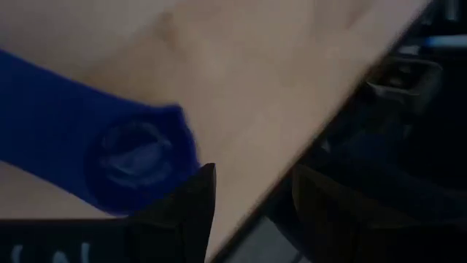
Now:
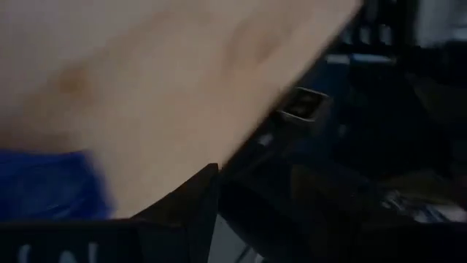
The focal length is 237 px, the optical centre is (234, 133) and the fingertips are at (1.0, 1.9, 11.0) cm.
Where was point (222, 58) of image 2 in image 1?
[309, 21]
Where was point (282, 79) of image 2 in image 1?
[369, 52]
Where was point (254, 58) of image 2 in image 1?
[340, 25]
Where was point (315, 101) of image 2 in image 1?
[416, 74]
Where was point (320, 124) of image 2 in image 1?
[425, 98]
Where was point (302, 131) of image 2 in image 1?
[401, 107]
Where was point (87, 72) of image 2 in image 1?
[179, 22]
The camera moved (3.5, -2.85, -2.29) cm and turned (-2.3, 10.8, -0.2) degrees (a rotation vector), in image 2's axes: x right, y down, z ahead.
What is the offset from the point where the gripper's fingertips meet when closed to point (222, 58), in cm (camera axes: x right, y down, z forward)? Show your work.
Match in image 1: (309, 21)
Lens distortion: small
Corrected for the turn = (309, 21) rotated by (2.3, -10.8, 0.2) degrees = (263, 14)
Shift in y = 14 - 58 = -44 px
Pixels from centre = 14 - 133 = -119 px
Depth = (focal length * move down - pixels from centre * move ahead) / shift = (237 * (-2.85) - (-119) * (-2.29)) / (-44) = (-675.45 - 272.51) / (-44) = -947.96 / (-44) = 21.5 cm
Right of the camera = (x - centre x) * depth / focal length = (222 - 234) * 21.5 / 237 = -1.1 cm
Down from the camera = (y - centre y) * depth / focal length = (58 - 133) * 21.5 / 237 = -6.8 cm
From the fingertips = (right, down, depth) - fingertips = (-1.1, -6.8, 21.5) - (1.0, 1.9, 11.0) = (-2.1, -8.7, 10.5) cm
Between the fingers? no
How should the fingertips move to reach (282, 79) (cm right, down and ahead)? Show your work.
Match in image 1: (369, 52)
Lens distortion: small
Corrected for the turn = (369, 52) rotated by (2.3, -10.8, 0.2) degrees = (317, 49)
Shift in x = 317 - 282 = 35 px
Pixels from centre = 317 - 234 = 83 px
Depth = (focal length * move right - pixels from centre * move ahead) / shift = (237 * 3.5 - 83 * (-2.29)) / 35 = (829.5 - (-190.07)) / 35 = 1019.57 / 35 = 29.1 cm
Right of the camera = (x - centre x) * depth / focal length = (282 - 234) * 29.1 / 237 = 5.9 cm
Down from the camera = (y - centre y) * depth / focal length = (79 - 133) * 29.1 / 237 = -6.6 cm
From the fingertips = (right, down, depth) - fingertips = (5.9, -6.6, 29.1) - (1.0, 1.9, 11.0) = (4.9, -8.5, 18.1) cm
Between the fingers? no
